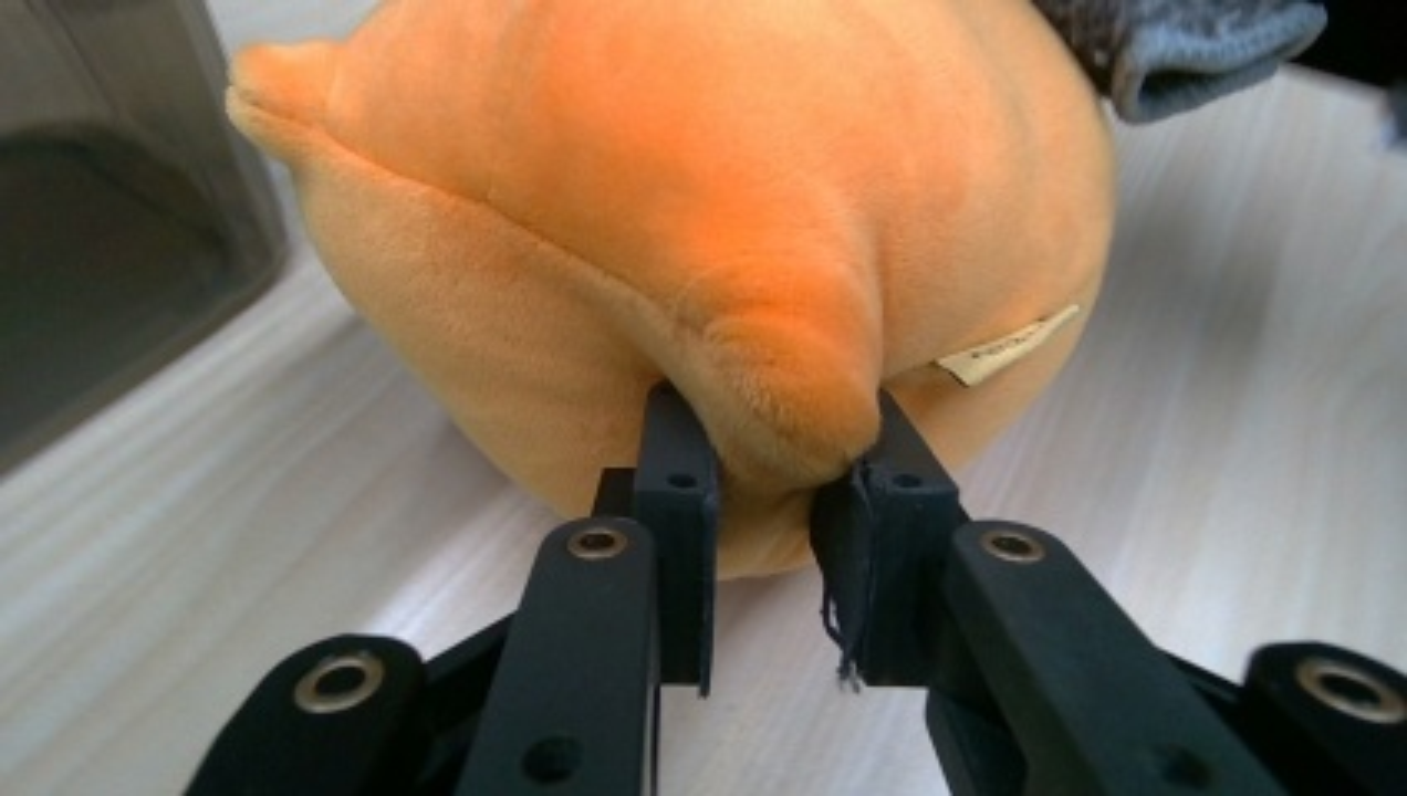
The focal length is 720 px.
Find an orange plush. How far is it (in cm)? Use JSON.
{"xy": [758, 200], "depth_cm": 9.1}
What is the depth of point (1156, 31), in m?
0.133
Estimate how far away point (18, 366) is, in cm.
16.8
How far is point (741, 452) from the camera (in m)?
0.086
